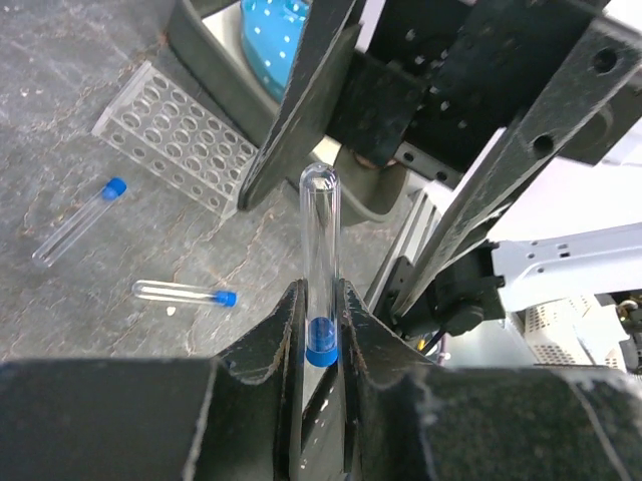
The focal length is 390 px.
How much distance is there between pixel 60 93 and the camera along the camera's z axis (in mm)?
308

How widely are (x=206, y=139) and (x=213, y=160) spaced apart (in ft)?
0.07

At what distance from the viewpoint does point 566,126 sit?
0.14 m

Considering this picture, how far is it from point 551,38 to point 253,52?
1.150ft

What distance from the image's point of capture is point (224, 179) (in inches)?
14.08

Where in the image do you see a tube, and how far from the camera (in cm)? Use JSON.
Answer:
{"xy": [320, 251], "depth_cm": 12.7}

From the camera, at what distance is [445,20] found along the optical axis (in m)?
0.17

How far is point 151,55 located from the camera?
39.0 cm

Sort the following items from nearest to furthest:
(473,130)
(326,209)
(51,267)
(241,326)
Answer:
(326,209) → (473,130) → (51,267) → (241,326)

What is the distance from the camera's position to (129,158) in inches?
12.96

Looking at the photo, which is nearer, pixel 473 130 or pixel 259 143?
pixel 473 130

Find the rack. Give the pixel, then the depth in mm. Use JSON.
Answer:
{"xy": [181, 135], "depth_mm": 340}

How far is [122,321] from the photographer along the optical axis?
0.912ft

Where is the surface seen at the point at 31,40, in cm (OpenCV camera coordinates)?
(-23.3, -15.9, 30.7)

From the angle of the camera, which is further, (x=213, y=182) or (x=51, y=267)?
(x=213, y=182)

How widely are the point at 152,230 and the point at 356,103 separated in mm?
210

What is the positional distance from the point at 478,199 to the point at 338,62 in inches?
3.21

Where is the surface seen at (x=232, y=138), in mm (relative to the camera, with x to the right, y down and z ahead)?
(-92, -100, 382)

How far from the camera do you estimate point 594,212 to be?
0.63 meters
